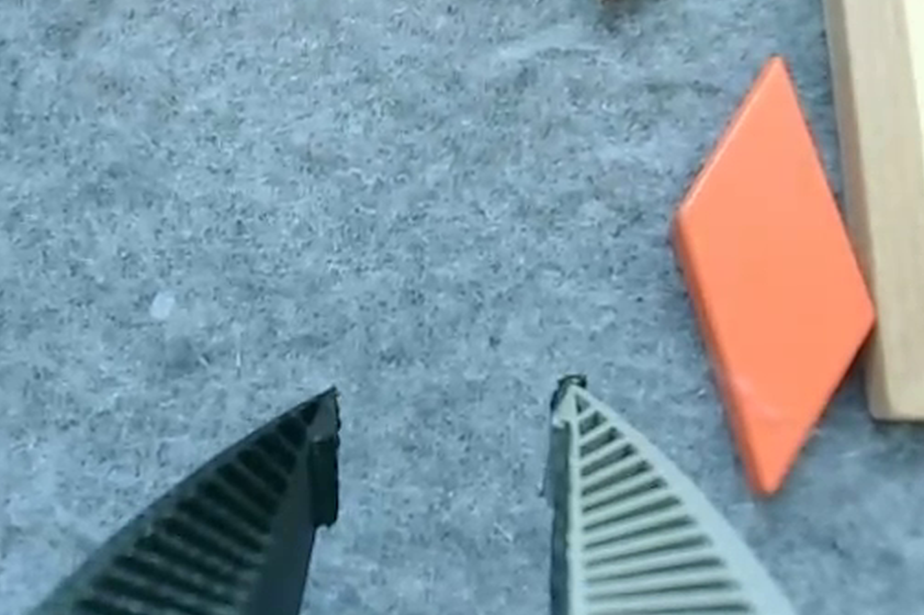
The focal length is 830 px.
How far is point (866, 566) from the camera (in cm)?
13.1
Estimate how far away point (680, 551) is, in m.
0.09
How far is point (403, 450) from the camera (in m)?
0.15
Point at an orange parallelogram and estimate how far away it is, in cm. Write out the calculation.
Position in the image: (772, 276)
Opposite edges: (692, 301), (853, 250)
Size in pixels = √((853 - 692)² + (301 - 250)²) = 169 px
Real size ≈ 2.6 cm
Depth = focal length · real size / size in pixels = 830 · 2.6 / 169 = 12.8 cm
